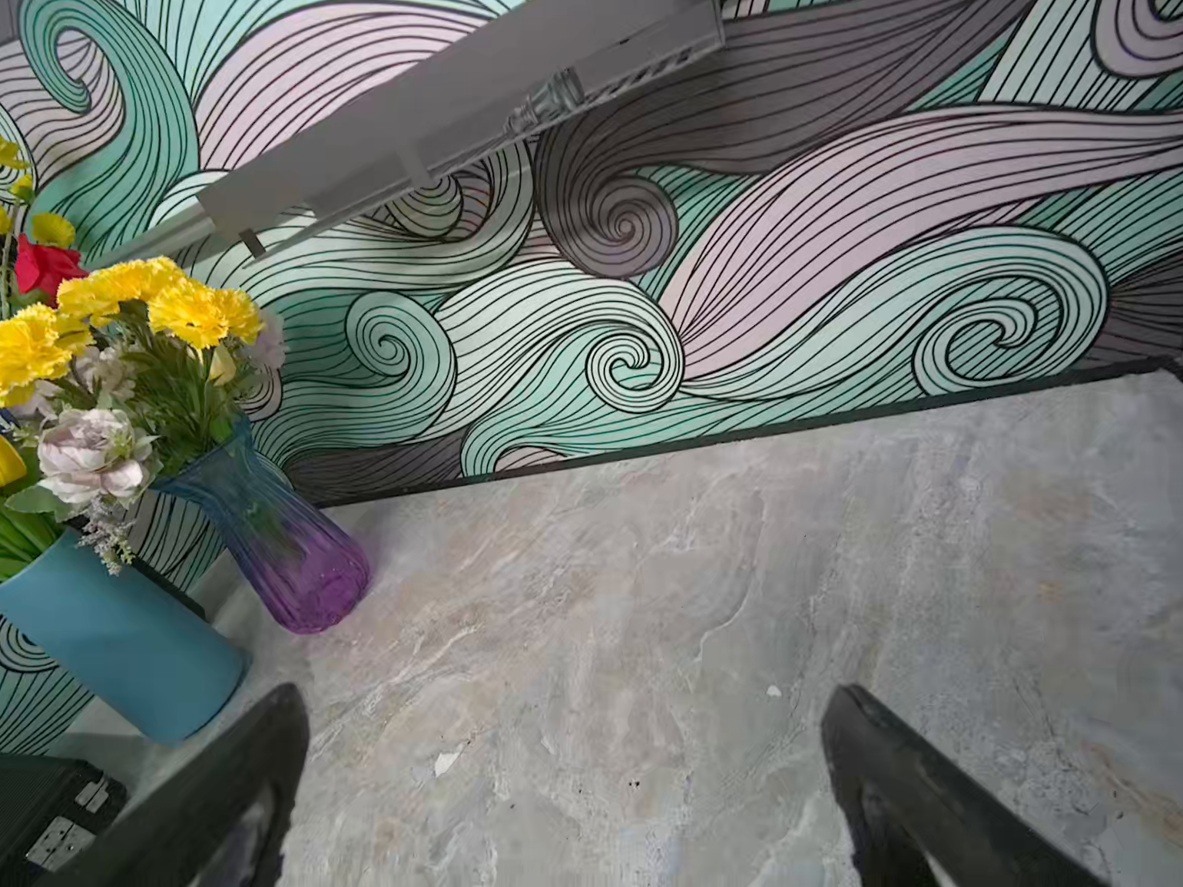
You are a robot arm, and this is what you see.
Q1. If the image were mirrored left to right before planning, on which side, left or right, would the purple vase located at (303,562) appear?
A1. right

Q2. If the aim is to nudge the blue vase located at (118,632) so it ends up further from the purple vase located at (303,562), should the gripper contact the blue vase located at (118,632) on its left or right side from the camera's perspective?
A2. right

